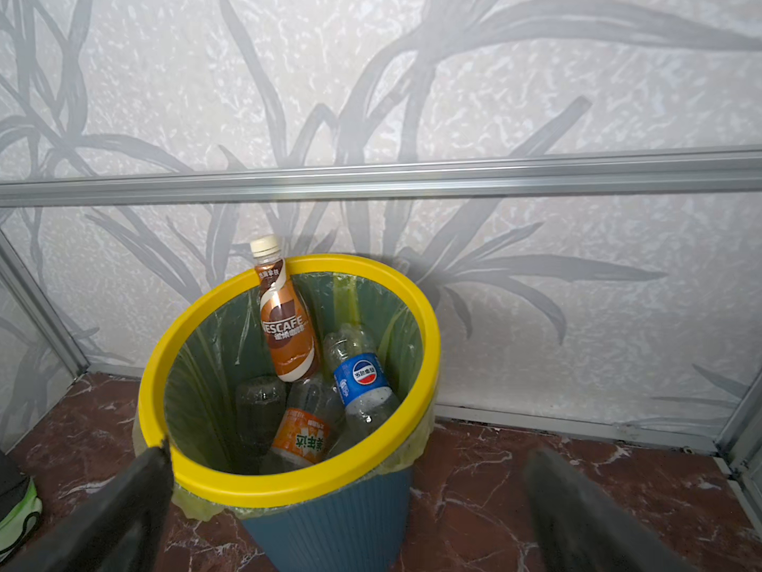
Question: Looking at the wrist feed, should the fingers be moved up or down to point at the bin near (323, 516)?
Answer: Looks like down.

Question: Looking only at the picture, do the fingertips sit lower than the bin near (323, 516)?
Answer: No.

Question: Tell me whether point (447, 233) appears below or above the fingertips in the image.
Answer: Point (447, 233) appears above the fingertips in the image.

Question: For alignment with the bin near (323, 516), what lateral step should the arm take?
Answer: Approximately 1.4 cm to the left.

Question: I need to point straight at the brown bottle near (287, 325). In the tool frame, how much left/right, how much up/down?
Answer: You'd move 6.0 cm to the left and 16.4 cm down.

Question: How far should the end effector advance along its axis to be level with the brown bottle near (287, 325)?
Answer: It's 27.7 cm.

